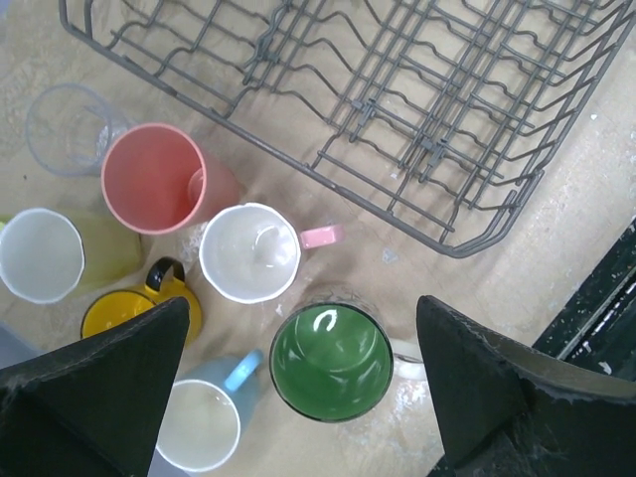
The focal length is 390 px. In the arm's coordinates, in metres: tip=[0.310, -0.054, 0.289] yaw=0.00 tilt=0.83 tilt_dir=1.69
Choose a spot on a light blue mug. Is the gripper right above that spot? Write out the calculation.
Light blue mug: pixel (213, 401)
Spot straight below the gripper: (344, 262)
Error right in the picture ≈ -0.130 m
Error up in the picture ≈ -0.141 m
Picture right, in the arm's axes = (cos(yaw), sin(yaw)) = (cos(0.00), sin(0.00)) = (1.000, 0.000)
Picture up, in the arm's axes = (-sin(yaw), cos(yaw)) = (0.000, 1.000)
Move = error right × picture right + error up × picture up = -0.130 × (1.000, 0.000) + (-0.141) × (0.000, 1.000) = (-0.130, -0.141) m
Target = tip + move = (0.310, -0.054) + (-0.130, -0.141) = (0.180, -0.195) m
Distance to move = √((-0.130)² + (-0.141)²) = 0.192 m
Lined up (within 0.02 m)? 0.192 ≥ 0.02, so no
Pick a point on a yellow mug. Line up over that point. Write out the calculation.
Yellow mug: pixel (115, 307)
Spot straight below the gripper: (344, 262)
Error right in the picture ≈ -0.216 m
Error up in the picture ≈ -0.042 m
Picture right, in the arm's axes = (cos(yaw), sin(yaw)) = (cos(0.00), sin(0.00)) = (1.000, 0.000)
Picture up, in the arm's axes = (-sin(yaw), cos(yaw)) = (0.000, 1.000)
Move = error right × picture right + error up × picture up = -0.216 × (1.000, 0.000) + (-0.042) × (0.000, 1.000) = (-0.216, -0.042) m
Target = tip + move = (0.310, -0.054) + (-0.216, -0.042) = (0.094, -0.096) m
Distance to move = √((-0.216)² + (-0.042)²) = 0.220 m
Already lined up (within 0.02 m)? 0.220 ≥ 0.02, so no
